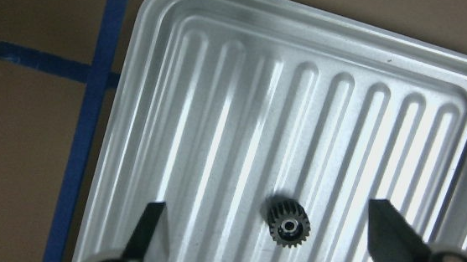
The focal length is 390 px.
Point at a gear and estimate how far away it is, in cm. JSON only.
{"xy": [288, 221], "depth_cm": 20.7}
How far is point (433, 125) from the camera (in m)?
0.210
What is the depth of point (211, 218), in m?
0.212
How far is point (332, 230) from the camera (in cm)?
21.6
